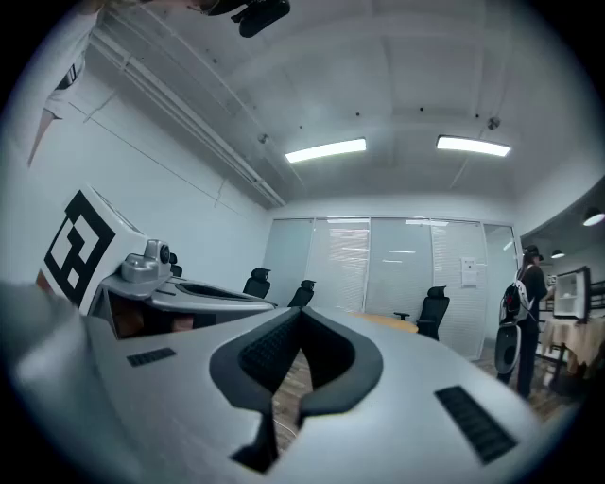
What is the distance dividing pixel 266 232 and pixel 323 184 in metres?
1.665

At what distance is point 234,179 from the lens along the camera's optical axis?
2.525 metres

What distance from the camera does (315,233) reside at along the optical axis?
268.7 cm

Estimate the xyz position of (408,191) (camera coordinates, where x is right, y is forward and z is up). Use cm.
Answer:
(192.1, 214.7, 88.8)

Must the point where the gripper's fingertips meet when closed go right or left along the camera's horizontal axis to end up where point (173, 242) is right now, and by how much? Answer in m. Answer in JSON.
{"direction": "left", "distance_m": 1.827}

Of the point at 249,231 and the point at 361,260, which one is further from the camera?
the point at 249,231

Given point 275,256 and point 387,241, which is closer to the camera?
point 387,241

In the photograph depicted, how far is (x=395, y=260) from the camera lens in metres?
1.950

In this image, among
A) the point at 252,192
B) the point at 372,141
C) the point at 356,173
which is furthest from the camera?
the point at 252,192

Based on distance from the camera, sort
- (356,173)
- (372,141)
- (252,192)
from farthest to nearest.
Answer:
(252,192) → (356,173) → (372,141)

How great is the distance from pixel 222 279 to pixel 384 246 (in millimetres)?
2790

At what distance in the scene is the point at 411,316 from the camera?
159.1cm

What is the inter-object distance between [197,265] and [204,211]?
87.6cm

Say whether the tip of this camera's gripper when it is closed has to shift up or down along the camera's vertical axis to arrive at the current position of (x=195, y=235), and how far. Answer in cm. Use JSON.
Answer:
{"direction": "up", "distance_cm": 12.3}

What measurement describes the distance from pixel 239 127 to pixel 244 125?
0.098 meters

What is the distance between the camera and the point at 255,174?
7.526ft

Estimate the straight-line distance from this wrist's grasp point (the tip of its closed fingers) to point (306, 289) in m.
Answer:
1.984

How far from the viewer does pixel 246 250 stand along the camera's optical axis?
2.727 m

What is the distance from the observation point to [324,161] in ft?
8.890

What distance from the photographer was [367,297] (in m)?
1.973

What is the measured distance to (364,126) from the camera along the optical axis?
1828 mm

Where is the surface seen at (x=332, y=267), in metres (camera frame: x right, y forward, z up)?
(0.500, 2.354, -0.454)

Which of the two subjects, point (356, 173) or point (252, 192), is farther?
point (252, 192)

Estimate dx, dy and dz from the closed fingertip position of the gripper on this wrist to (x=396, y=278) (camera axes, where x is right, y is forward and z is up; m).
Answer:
(1.410, 1.756, -0.518)

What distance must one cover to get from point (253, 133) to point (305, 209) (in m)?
1.769

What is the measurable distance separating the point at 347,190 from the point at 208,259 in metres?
2.837

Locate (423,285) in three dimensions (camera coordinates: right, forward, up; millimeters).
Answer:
(1763, 1643, -665)
